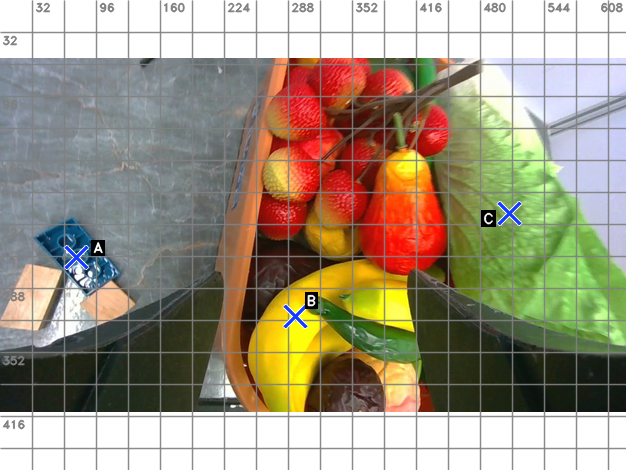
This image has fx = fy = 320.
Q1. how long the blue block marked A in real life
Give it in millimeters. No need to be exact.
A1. About 65 millimetres.

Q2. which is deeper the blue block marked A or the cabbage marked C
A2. The blue block.

